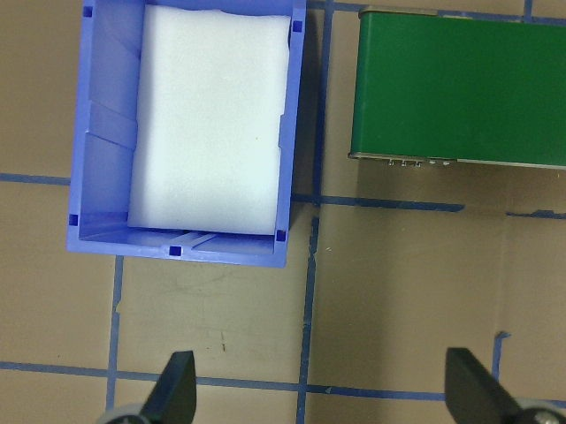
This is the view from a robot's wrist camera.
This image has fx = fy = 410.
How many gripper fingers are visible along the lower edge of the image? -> Two gripper fingers are visible.
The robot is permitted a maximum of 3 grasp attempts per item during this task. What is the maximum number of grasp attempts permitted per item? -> 3 grasp attempts
The spot at pixel (313,138) — depth (centimetres)? -> ~50.8 centimetres
Which of these is closer to the viewer: the green conveyor belt at pixel (461,87) or the spot at pixel (62,137)? -> the green conveyor belt at pixel (461,87)
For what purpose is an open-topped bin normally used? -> Holding or storing items
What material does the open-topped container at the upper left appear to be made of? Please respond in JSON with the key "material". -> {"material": "plastic"}
What's the distance to the brown table at pixel (398,273) from the camera position (centimetres)? -> ~51.0 centimetres
